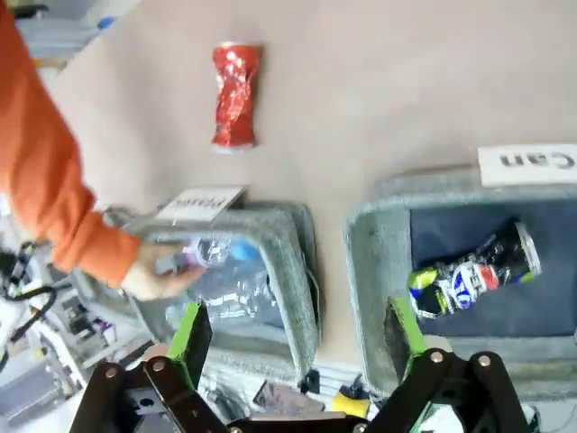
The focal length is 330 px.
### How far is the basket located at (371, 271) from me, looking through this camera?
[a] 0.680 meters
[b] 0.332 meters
b

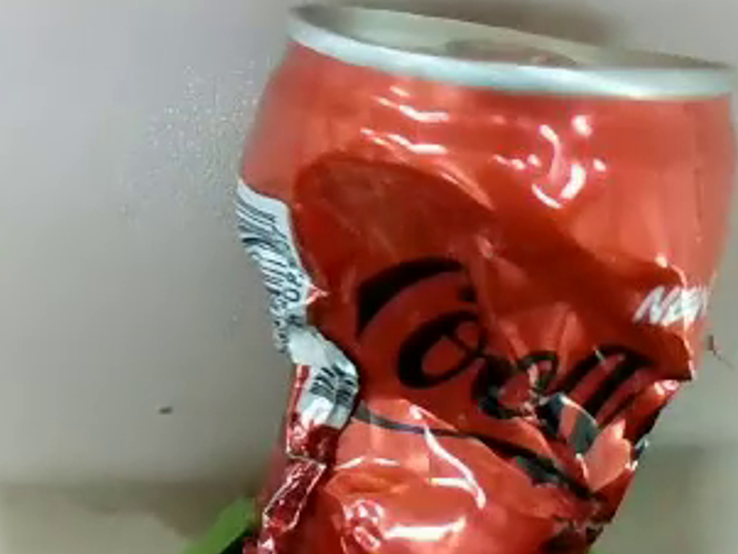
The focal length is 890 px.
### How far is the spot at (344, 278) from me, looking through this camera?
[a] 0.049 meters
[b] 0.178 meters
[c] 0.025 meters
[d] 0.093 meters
d

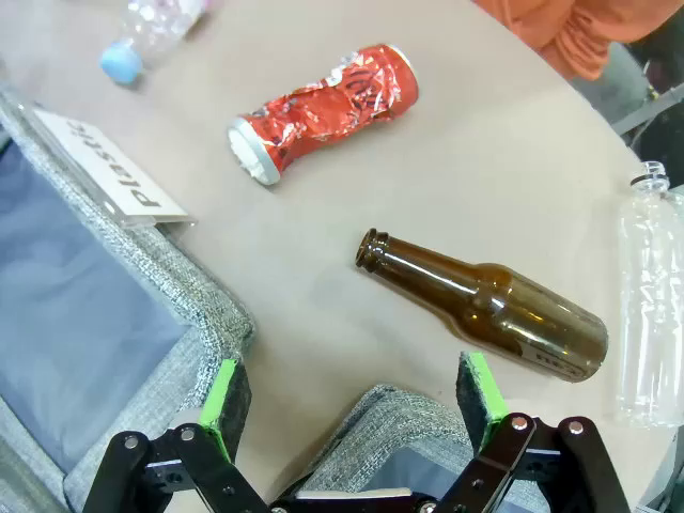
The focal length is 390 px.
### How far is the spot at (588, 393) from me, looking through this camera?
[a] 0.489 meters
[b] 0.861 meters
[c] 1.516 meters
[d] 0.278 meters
d

